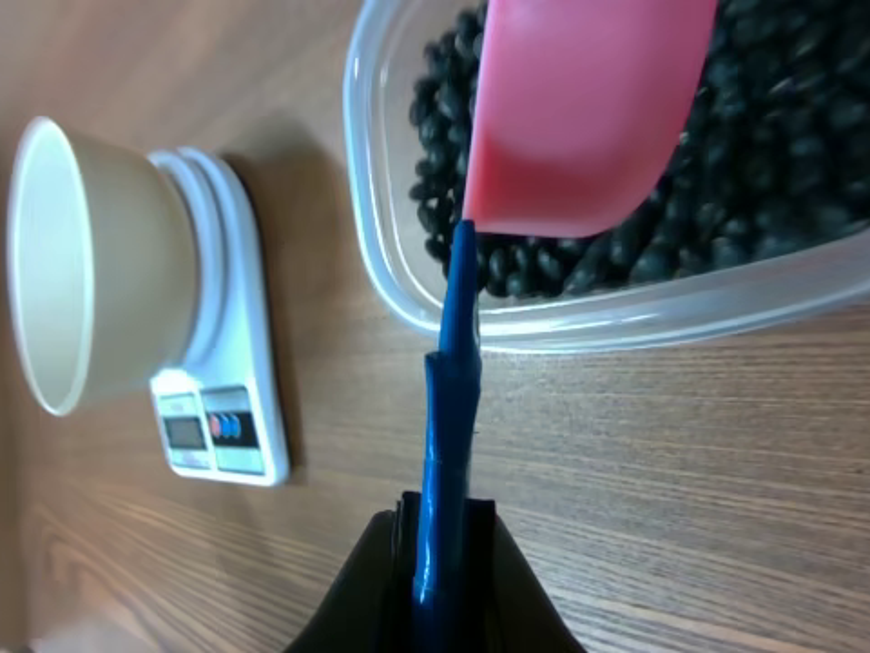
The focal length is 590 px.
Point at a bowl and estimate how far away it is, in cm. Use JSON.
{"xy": [756, 296], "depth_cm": 11.3}
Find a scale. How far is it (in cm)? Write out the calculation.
Position in the image: (216, 396)
Edge pixels: (183, 150), (226, 480)
Apparent span = sqrt((226 - 183)^2 + (480 - 150)^2) = 333 px
Actual span ≈ 21.3 cm
Distance from the camera = focal length * actual span / apparent span = 590 * 21.3 / 333 = 37.7 cm
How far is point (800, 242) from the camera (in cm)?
13.3
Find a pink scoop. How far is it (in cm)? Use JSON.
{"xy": [542, 191], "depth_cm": 11.3}
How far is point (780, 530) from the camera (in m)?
0.174
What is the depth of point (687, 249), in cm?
14.8
